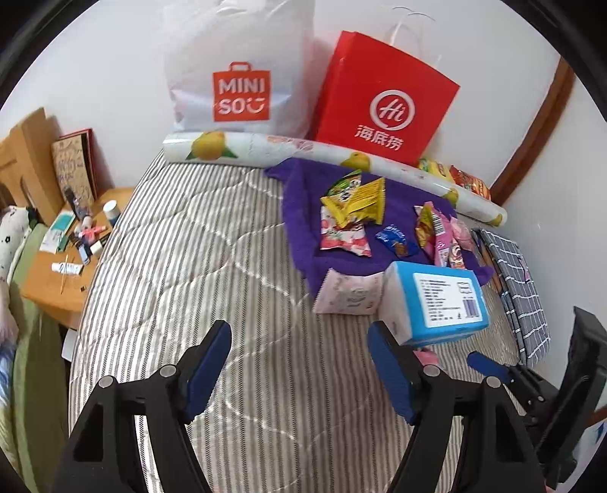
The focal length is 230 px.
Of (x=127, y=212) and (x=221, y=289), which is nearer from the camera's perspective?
(x=221, y=289)

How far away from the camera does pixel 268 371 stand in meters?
0.20

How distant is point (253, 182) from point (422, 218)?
0.881 ft

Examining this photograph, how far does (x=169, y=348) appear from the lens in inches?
7.48

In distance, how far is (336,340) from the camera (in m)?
0.24

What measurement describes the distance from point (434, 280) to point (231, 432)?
265 mm

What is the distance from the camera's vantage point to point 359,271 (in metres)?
0.25

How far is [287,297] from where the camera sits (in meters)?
0.25

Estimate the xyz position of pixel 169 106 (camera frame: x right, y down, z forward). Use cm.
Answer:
(-28.8, -34.7, 36.8)

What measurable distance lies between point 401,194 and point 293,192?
0.773 ft

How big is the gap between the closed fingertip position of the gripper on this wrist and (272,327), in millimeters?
108

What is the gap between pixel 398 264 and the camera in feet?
0.79

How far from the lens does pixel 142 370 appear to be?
0.17 meters

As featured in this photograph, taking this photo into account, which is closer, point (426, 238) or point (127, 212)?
point (127, 212)

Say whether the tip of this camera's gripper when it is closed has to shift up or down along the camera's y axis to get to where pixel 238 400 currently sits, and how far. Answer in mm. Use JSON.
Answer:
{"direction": "down", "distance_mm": 89}

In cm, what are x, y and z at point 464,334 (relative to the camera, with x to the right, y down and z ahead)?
(21.5, 9.3, 23.9)

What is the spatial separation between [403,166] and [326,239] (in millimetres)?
250

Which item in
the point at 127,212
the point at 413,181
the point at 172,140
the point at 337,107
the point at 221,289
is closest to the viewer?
the point at 221,289

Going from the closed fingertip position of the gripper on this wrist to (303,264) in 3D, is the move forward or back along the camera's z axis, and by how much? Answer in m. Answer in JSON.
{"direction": "forward", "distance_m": 0.108}

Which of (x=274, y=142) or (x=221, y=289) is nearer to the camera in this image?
(x=221, y=289)

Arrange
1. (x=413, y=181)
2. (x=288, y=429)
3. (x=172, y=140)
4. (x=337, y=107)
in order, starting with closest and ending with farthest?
(x=288, y=429)
(x=172, y=140)
(x=337, y=107)
(x=413, y=181)

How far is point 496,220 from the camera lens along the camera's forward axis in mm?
488

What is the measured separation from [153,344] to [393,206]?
42.7 cm

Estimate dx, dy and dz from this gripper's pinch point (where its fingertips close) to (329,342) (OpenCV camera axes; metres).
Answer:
(0.032, 0.049, 0.105)

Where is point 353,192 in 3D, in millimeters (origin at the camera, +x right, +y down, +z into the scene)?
(69, -93, 289)

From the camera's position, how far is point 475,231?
43.5 centimetres

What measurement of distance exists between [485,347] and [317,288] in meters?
0.31
